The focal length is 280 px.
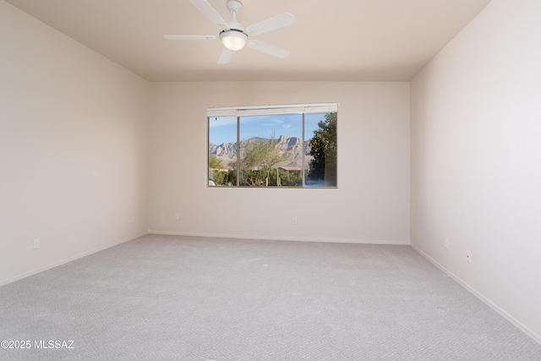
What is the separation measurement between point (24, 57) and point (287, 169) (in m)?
3.70

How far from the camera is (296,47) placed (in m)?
3.44

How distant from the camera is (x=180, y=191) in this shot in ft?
16.5

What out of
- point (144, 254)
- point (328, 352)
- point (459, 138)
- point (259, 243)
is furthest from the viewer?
point (259, 243)

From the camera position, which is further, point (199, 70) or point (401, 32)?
point (199, 70)

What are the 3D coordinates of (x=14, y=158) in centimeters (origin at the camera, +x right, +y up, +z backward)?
(-256, 22, -280)

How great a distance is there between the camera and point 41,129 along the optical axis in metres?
3.08

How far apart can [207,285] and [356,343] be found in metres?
1.50

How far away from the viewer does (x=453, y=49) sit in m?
3.14

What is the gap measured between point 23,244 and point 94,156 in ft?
4.49

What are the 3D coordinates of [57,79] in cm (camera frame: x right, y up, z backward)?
(-248, 119, -327)

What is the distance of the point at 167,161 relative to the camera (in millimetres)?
5082

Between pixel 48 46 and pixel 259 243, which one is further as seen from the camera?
pixel 259 243

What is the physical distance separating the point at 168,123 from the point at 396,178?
160 inches

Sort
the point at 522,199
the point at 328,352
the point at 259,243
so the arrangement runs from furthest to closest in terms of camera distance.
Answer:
the point at 259,243 > the point at 522,199 > the point at 328,352

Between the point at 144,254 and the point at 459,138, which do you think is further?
the point at 144,254

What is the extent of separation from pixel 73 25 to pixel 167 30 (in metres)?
1.04

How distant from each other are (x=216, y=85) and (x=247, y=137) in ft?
3.43

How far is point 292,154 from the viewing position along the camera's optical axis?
16.4 feet

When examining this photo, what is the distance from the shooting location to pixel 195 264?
3395mm

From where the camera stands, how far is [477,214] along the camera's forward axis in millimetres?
2660

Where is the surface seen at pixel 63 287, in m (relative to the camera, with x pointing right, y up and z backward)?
(-1.96, -1.01, -2.66)

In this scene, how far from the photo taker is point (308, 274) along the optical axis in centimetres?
308
